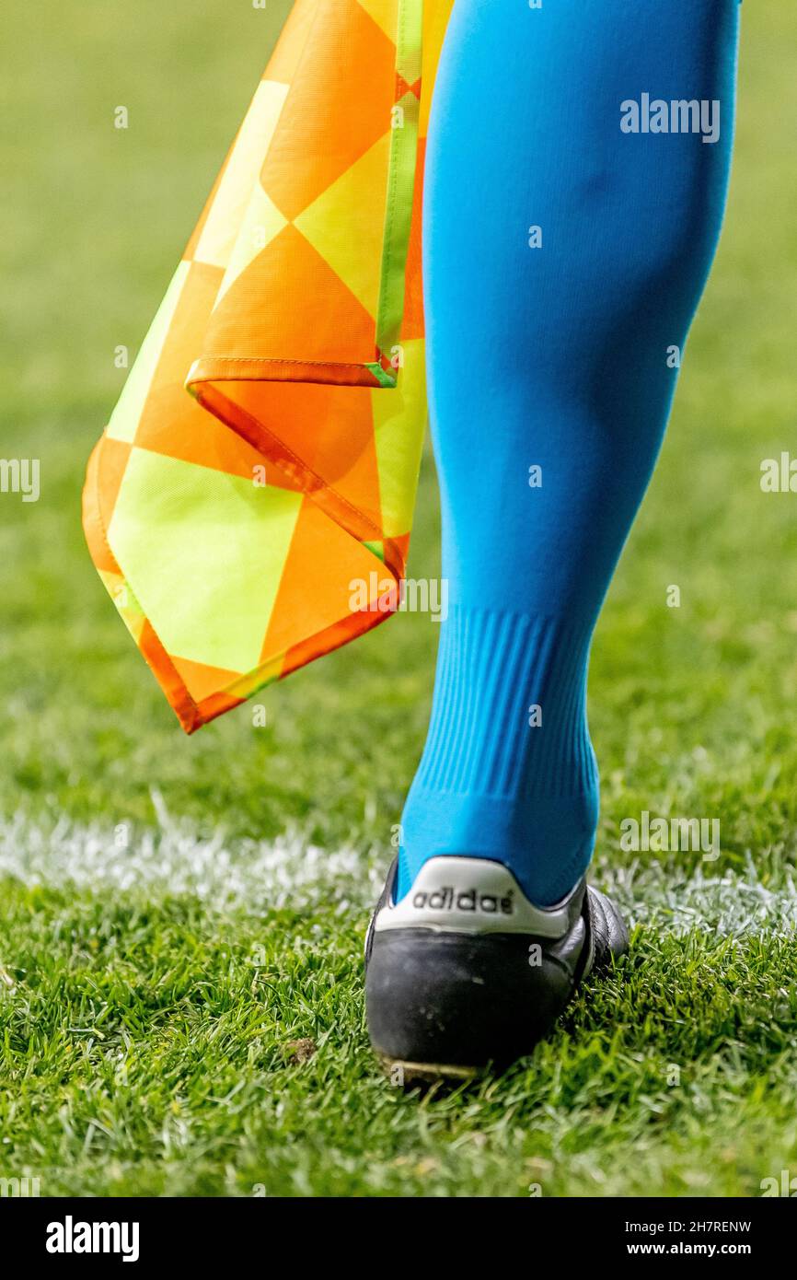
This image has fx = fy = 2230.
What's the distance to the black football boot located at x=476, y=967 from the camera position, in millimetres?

1026 millimetres.

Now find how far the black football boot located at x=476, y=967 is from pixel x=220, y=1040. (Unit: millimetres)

166 millimetres.

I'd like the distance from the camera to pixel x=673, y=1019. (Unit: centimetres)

108.0 centimetres.

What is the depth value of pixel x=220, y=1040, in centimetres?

112.2 centimetres.

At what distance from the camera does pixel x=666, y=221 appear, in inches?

40.3 inches.

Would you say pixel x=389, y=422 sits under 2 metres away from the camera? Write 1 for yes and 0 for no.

1

